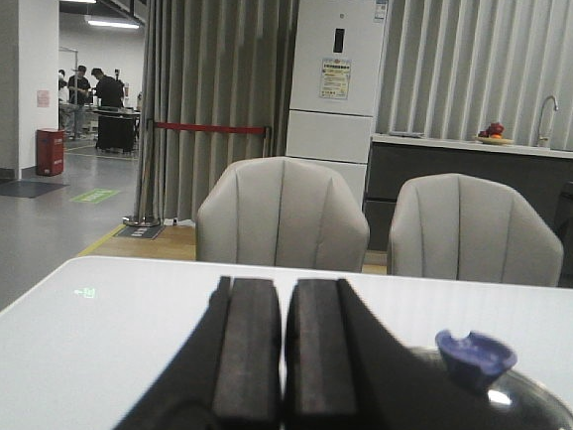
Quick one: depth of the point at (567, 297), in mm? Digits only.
939
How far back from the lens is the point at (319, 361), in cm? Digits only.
8.8
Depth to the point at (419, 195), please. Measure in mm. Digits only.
1411
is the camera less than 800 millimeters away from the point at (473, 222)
nope
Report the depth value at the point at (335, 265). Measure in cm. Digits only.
137.1
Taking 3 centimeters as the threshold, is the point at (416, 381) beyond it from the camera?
yep
